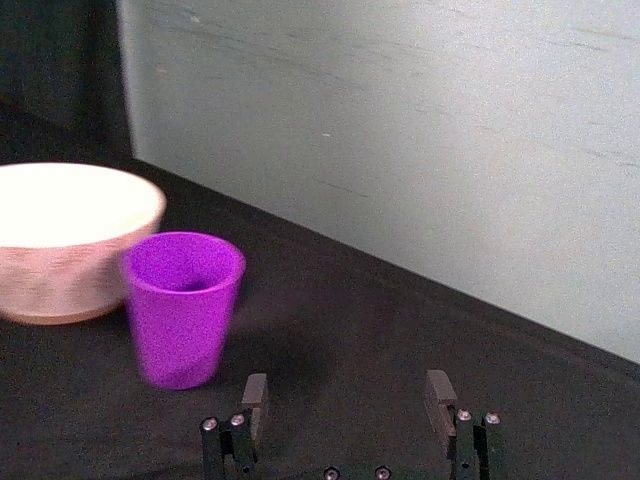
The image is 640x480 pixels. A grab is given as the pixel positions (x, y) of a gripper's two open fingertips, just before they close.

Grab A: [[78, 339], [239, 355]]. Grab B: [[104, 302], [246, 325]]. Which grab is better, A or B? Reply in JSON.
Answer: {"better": "B", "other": "slips"}

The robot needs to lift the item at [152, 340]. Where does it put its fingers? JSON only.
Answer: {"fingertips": [[103, 298], [252, 299]]}

